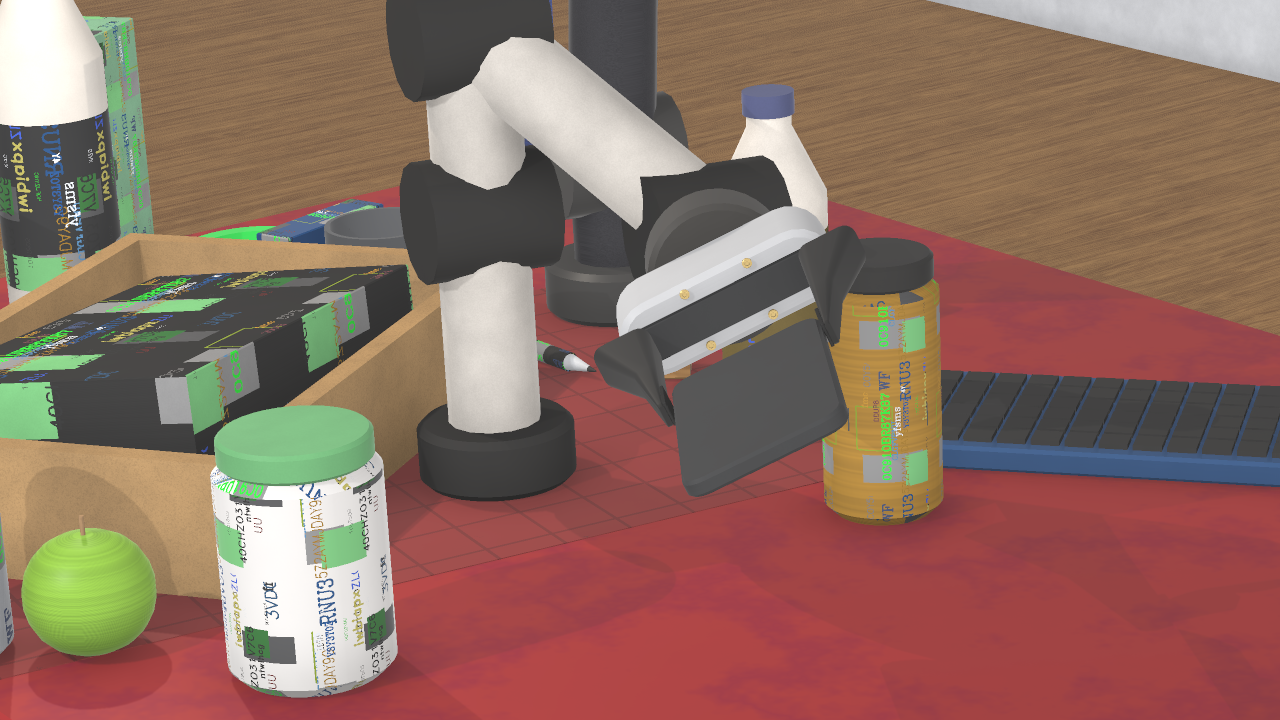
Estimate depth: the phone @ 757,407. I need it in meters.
1.43 m.
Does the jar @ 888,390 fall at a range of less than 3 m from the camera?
Yes.
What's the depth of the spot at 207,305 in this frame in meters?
1.95 m.
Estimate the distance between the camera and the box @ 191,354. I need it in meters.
1.80 m.
